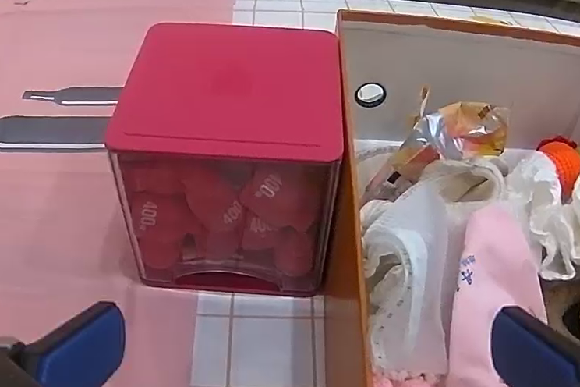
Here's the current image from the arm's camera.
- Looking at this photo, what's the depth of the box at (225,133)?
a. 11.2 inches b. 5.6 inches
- a. 11.2 inches
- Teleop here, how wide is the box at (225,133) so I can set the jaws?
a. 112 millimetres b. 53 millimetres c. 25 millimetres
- a. 112 millimetres
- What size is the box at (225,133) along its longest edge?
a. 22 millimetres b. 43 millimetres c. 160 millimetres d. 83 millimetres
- c. 160 millimetres
